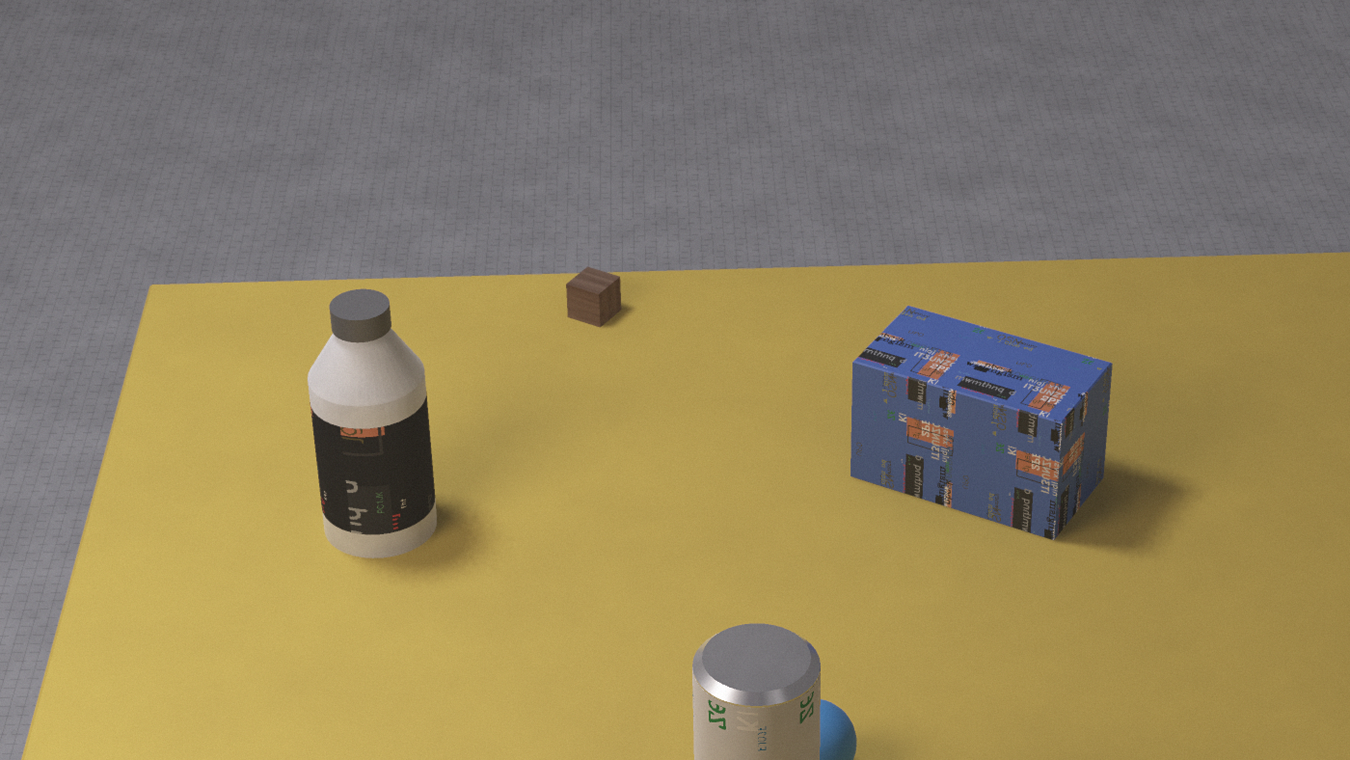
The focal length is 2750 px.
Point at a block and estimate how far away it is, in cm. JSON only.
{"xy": [593, 296], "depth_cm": 159.6}
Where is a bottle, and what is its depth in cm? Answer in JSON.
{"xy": [371, 432], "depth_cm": 137.8}
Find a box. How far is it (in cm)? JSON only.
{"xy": [980, 420], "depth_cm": 140.8}
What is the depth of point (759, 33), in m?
3.352
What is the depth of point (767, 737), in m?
1.124
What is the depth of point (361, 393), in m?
1.369
